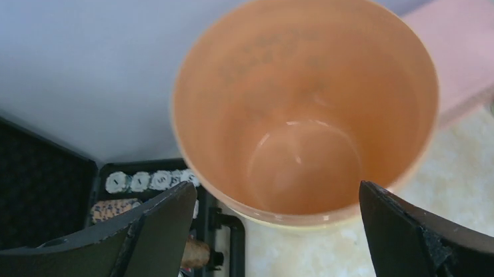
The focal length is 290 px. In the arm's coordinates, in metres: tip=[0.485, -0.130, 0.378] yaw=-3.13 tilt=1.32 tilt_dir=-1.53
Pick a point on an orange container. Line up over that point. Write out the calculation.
Orange container: at (305, 106)
Where the gripper would land: (288, 220)
Gap right in the picture ≈ 0.017 m
Gap up in the picture ≈ 0.219 m
Picture right, in the arm's axes = (cos(yaw), sin(yaw)) = (cos(-3.13), sin(-3.13)) = (-1.000, -0.012)
Picture up, in the arm's axes = (-sin(yaw), cos(yaw)) = (0.012, -1.000)
Move = gap right * picture right + gap up * picture up = 0.017 * (-1.000, -0.012) + 0.219 * (0.012, -1.000) = (-0.014, -0.219) m
Target = tip + move = (0.485, -0.130) + (-0.014, -0.219) = (0.471, -0.349) m
Distance to move = sqrt((-0.014)^2 + (-0.219)^2) = 0.219 m
Lined up to begin with (within 0.02 m)? 0.219 >= 0.02, so no
